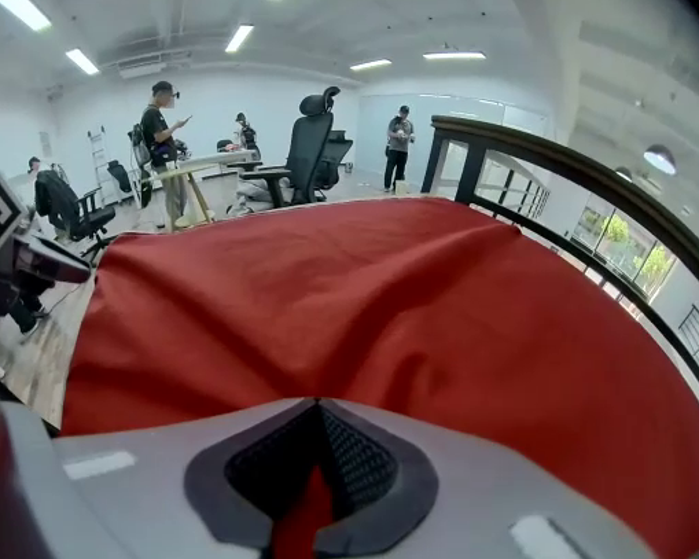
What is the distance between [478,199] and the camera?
2.111ft

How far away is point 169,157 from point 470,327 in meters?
2.599

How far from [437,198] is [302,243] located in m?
0.505

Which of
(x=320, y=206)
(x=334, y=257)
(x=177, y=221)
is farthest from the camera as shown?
(x=177, y=221)

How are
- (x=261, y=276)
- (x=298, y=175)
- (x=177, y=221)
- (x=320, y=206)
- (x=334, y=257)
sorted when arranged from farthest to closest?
1. (x=177, y=221)
2. (x=298, y=175)
3. (x=320, y=206)
4. (x=334, y=257)
5. (x=261, y=276)

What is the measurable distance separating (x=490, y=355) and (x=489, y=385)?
0.032m

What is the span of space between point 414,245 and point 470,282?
0.310 feet

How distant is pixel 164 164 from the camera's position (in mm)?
1446

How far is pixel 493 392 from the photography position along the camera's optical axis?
0.463 ft

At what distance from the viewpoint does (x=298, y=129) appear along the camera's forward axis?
3.920ft

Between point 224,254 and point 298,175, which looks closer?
point 224,254

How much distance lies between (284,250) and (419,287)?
0.163m

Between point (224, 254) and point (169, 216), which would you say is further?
point (169, 216)

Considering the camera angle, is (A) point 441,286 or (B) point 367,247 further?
(B) point 367,247

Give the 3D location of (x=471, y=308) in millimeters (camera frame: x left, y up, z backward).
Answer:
(-135, -29, -215)

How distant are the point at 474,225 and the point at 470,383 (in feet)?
1.285

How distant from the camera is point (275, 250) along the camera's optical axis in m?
0.245

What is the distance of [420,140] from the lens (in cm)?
476.8

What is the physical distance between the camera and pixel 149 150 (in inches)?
52.62

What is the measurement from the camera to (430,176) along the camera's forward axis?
748 mm

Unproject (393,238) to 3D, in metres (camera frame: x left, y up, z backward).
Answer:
(-0.067, 0.062, -0.315)

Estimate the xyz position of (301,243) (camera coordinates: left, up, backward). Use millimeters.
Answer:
(62, 48, -266)

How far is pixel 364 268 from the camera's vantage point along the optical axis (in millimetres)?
241
